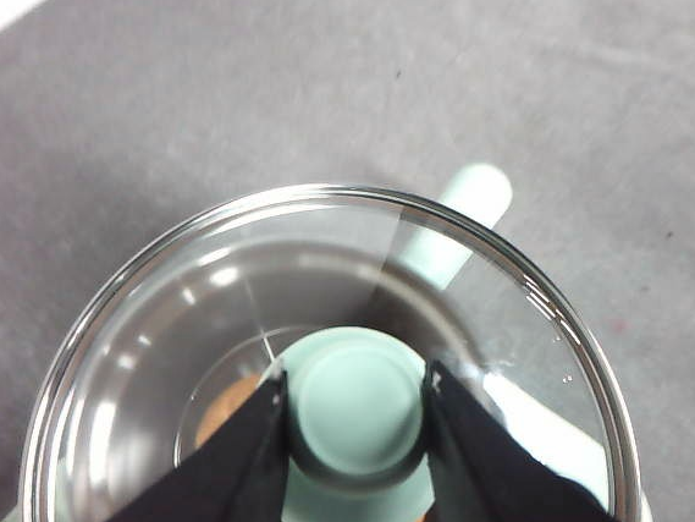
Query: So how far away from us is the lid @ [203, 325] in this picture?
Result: It's roughly 7 in from the lens.
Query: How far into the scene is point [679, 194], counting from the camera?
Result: That's 17 in.
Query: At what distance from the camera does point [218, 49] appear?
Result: I'd say 18 in.
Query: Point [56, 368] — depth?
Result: Roughly 6 in from the viewpoint.
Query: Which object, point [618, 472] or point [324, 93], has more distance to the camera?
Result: Point [324, 93] is more distant.
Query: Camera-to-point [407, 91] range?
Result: Estimated at 18 in.
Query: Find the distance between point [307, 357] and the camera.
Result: Estimated at 5 in.
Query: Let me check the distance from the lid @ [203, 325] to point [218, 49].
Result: About 14 in.
